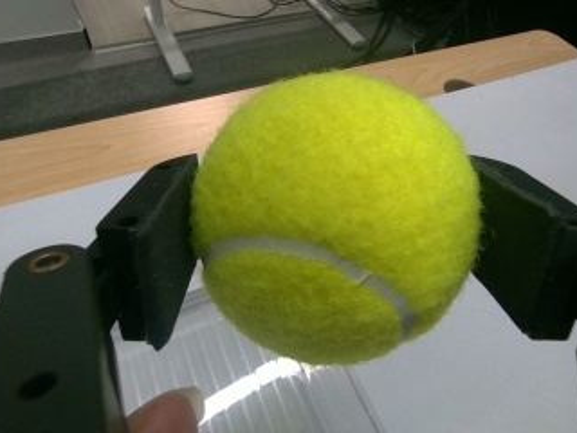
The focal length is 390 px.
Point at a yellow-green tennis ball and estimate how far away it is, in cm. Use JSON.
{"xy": [338, 193], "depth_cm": 6.0}
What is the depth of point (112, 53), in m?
1.553
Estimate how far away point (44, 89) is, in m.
1.371
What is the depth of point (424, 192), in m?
0.063
